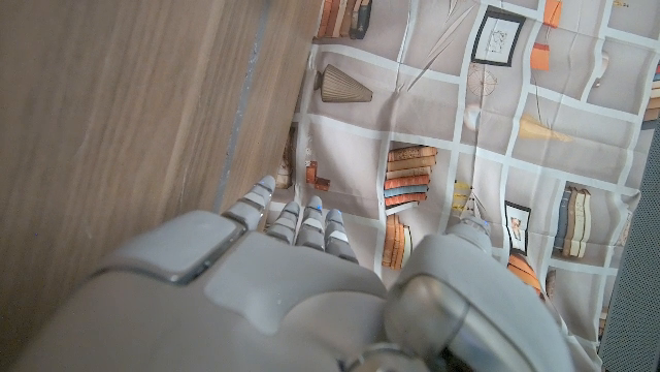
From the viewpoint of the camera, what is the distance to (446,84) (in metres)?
0.53

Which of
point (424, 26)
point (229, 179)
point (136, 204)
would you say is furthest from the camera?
point (424, 26)

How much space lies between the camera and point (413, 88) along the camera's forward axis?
530mm

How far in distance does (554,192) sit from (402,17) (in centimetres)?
53.1

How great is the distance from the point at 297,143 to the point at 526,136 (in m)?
0.53

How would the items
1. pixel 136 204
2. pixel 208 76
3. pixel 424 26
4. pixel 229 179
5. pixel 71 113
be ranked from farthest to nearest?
pixel 424 26 → pixel 229 179 → pixel 208 76 → pixel 136 204 → pixel 71 113

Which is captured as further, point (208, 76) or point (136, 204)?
point (208, 76)

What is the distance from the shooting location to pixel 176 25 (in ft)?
0.46

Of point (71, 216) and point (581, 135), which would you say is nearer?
point (71, 216)

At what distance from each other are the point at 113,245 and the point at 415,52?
602 millimetres

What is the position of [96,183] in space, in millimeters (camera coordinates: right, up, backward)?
(-120, 5, -115)

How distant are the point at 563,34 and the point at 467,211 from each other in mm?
452

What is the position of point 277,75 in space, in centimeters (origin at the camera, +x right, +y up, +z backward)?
(-8.5, 16.4, -34.5)

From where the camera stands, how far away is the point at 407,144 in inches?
20.53

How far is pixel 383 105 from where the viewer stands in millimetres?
534

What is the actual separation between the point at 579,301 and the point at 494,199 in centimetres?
34.3

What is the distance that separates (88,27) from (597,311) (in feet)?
3.14

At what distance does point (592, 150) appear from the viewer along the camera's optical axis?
0.56 m

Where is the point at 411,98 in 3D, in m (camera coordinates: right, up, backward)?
(0.179, 0.203, -0.528)

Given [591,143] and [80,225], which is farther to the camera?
[591,143]

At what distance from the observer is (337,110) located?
515 mm

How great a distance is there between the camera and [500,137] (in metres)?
0.53

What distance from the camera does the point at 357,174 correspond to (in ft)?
1.71
